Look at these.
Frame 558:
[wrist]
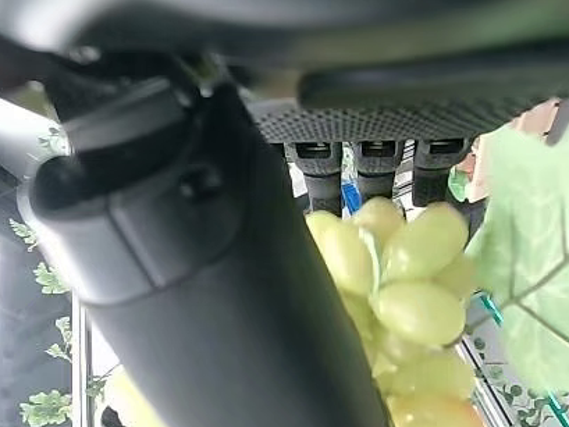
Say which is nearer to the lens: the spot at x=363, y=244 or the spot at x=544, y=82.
The spot at x=544, y=82

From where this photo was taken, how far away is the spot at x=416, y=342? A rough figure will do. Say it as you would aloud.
Twelve centimetres

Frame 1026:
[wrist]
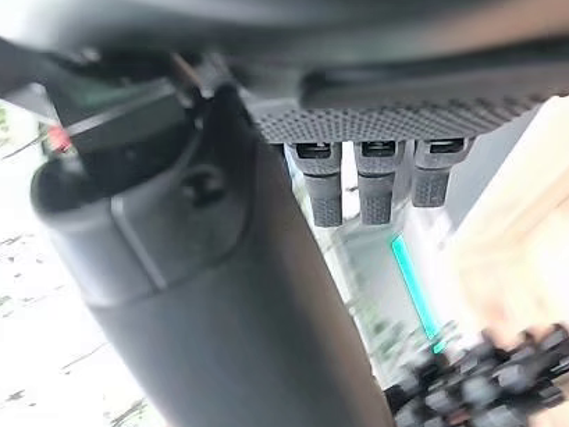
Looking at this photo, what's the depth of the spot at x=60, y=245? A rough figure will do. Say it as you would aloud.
Six centimetres

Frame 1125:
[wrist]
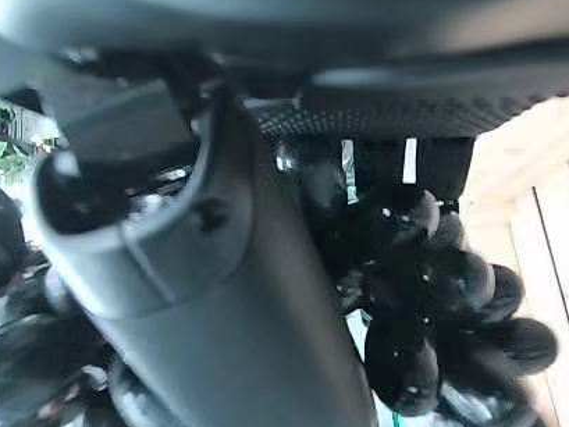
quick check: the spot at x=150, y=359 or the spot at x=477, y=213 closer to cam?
The spot at x=150, y=359

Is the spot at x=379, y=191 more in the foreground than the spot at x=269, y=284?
No

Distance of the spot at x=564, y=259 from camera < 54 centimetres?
Yes

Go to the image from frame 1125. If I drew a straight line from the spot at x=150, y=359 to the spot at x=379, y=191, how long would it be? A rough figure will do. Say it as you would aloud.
Seven centimetres

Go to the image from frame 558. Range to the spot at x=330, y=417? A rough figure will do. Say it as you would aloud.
Seven centimetres

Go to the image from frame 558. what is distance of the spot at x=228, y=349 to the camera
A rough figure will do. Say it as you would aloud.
Six centimetres

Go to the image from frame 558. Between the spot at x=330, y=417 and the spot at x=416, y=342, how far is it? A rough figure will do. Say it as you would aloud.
Five centimetres

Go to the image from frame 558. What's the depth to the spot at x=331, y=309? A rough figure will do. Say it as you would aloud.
Seven centimetres

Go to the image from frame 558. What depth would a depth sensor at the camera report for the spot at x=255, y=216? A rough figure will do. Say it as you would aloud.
Six centimetres

